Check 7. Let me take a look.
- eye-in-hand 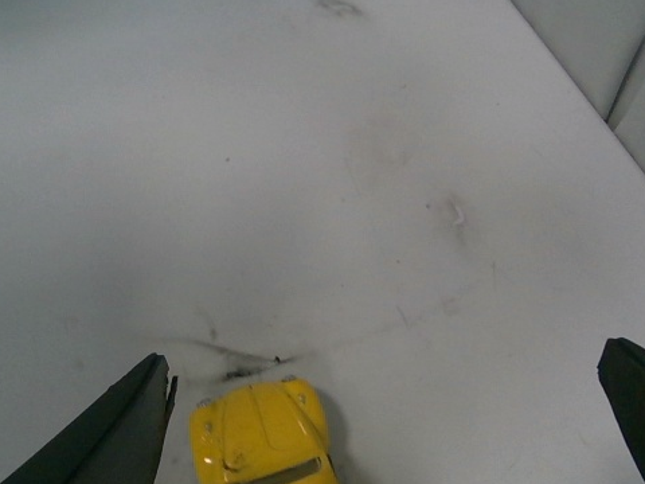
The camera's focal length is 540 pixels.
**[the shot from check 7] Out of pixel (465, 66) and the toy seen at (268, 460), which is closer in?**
the toy seen at (268, 460)

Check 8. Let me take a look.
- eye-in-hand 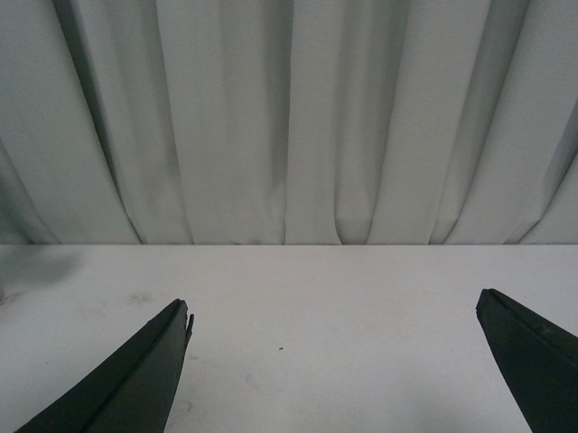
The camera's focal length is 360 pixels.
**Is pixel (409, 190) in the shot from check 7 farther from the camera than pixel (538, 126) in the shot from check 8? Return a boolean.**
false

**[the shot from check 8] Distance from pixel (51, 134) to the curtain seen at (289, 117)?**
301 millimeters

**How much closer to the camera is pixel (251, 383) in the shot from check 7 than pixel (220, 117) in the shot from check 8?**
219 millimeters

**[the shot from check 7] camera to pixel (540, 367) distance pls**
223 millimeters

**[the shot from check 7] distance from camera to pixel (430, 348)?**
224 millimeters

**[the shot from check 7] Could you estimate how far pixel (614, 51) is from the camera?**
290 millimeters

